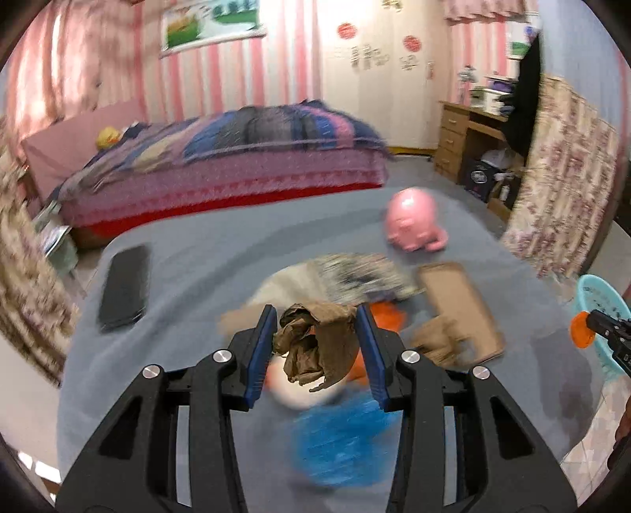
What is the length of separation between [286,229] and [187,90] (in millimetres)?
3075

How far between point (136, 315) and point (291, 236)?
243 mm

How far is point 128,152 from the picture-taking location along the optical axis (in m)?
1.138

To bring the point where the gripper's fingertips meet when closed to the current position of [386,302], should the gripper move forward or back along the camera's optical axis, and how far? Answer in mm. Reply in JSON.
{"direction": "forward", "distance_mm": 108}

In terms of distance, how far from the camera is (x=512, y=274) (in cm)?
28.7

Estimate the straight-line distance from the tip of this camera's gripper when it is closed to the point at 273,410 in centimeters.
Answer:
11.7

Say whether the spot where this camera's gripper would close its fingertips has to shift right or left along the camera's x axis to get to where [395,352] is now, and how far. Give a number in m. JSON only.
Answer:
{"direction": "right", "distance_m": 0.029}

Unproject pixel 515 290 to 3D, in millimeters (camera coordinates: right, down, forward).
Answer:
(293, 58, 263)

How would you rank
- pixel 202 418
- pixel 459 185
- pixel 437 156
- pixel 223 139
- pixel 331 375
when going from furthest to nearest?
pixel 437 156 → pixel 459 185 → pixel 223 139 → pixel 331 375 → pixel 202 418

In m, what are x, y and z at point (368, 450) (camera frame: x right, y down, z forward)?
(0.033, 0.125, 0.113)

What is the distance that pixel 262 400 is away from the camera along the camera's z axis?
0.598 feet

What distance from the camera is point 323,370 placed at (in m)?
0.107

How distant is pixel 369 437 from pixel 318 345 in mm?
84

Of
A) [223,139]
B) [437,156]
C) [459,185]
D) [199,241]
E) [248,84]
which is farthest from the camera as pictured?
[248,84]

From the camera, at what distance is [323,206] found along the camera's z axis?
43.2 centimetres

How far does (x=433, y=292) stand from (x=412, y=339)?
0.254ft

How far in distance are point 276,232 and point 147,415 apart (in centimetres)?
32.1

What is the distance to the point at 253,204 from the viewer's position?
1.204 metres

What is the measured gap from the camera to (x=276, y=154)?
108.1 cm

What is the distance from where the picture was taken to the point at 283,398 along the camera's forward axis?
0.559 feet

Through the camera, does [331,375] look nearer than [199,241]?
Yes

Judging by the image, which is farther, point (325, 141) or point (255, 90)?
point (255, 90)

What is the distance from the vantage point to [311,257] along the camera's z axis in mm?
335

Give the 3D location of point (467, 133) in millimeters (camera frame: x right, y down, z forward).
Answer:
(1305, -1006, 1610)

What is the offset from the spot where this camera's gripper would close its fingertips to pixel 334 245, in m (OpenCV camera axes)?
(0.029, -0.043, 0.224)

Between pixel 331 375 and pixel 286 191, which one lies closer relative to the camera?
pixel 331 375

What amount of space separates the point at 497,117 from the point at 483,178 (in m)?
0.567
